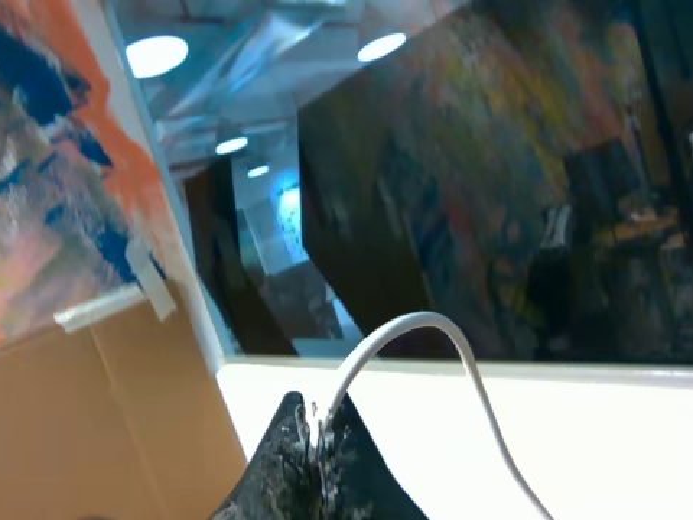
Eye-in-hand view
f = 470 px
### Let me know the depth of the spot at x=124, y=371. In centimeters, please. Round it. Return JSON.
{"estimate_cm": 98}

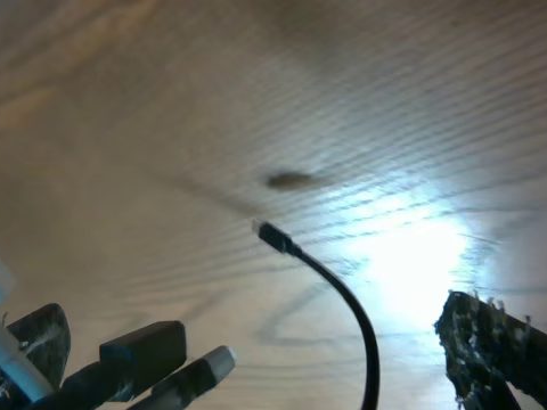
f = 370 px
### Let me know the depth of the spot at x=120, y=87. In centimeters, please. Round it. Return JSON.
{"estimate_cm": 22}

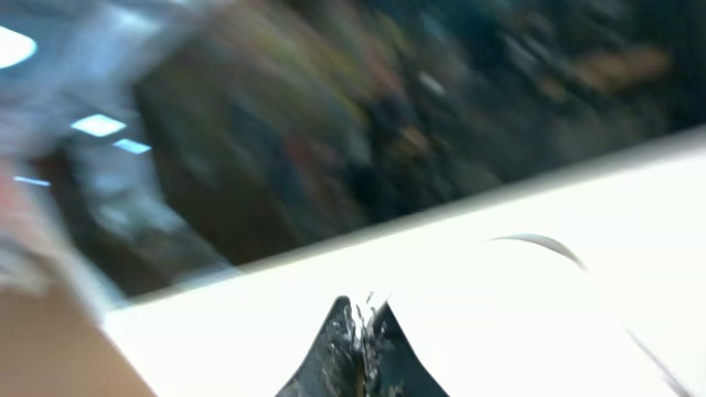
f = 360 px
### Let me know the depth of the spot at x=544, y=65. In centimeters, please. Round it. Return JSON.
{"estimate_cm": 56}

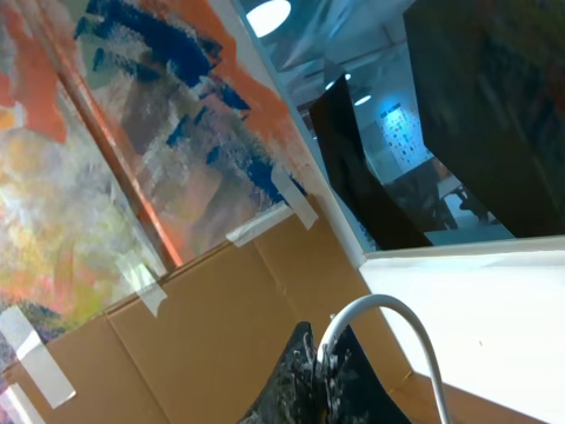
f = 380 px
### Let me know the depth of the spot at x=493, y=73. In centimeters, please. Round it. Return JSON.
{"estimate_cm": 136}

